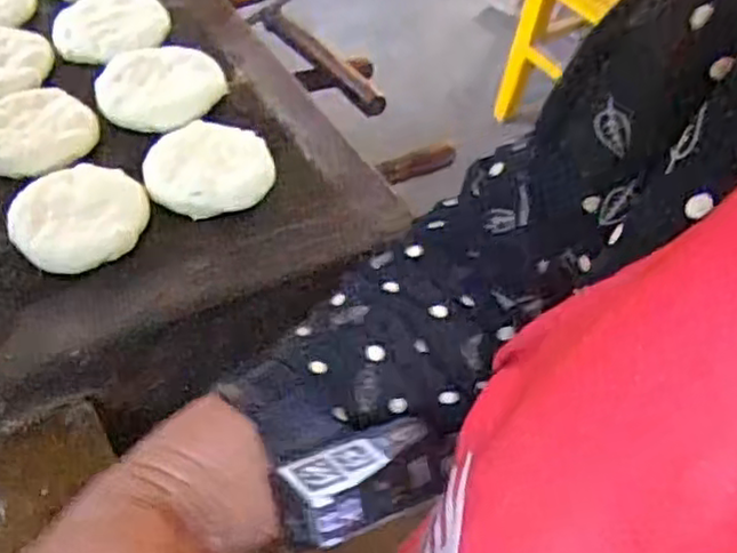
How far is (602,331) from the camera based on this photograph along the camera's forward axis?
233mm

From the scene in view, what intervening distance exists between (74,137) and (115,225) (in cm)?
14.0

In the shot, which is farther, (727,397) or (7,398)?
(7,398)

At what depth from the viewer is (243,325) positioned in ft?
2.057

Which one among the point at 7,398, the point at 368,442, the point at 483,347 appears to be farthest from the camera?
the point at 7,398

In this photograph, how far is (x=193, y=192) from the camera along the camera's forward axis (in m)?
0.669

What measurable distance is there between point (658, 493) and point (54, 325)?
0.499 metres

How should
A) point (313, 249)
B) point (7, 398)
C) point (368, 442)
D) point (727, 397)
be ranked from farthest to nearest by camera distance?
point (313, 249), point (7, 398), point (368, 442), point (727, 397)

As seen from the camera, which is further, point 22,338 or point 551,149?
point 22,338

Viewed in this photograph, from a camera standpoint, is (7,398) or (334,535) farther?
(7,398)

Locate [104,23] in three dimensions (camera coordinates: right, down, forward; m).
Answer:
(-0.287, -0.273, 0.840)

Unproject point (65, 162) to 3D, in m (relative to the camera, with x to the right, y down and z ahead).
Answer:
(-0.288, -0.109, 0.716)

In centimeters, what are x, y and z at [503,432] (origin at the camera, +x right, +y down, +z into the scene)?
(4.4, 5.3, 26.4)

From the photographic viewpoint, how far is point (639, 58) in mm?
246

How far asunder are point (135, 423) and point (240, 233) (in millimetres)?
189

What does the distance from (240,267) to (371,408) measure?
0.351 meters

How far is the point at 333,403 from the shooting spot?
0.314 m

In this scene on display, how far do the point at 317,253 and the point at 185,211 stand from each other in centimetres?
12.4

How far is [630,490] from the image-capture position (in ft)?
0.704

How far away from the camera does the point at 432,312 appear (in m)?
0.334

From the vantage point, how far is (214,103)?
2.561 ft

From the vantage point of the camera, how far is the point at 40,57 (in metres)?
0.801

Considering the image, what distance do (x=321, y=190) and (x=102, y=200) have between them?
0.197 m
